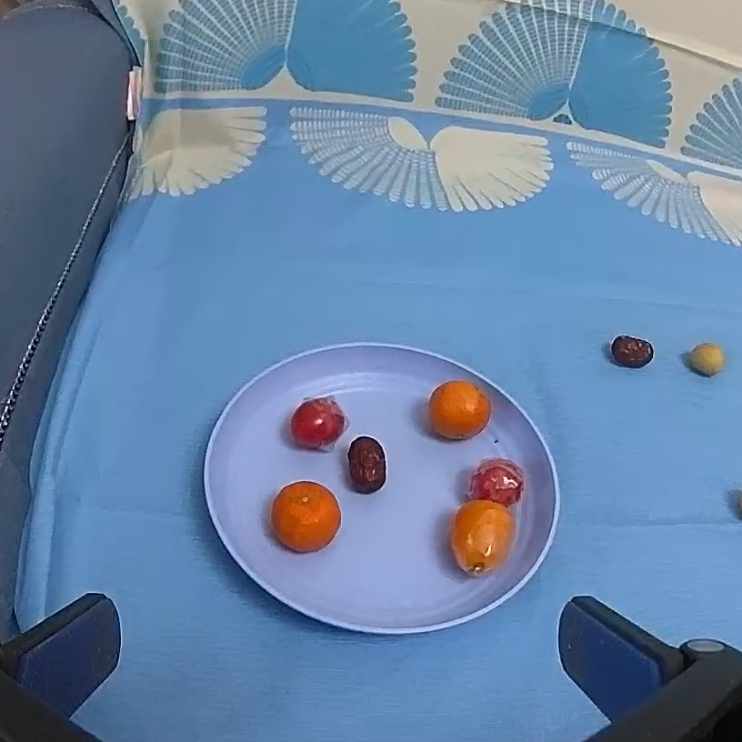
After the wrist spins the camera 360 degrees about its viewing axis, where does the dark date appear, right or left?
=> right
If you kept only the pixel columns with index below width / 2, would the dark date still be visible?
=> no
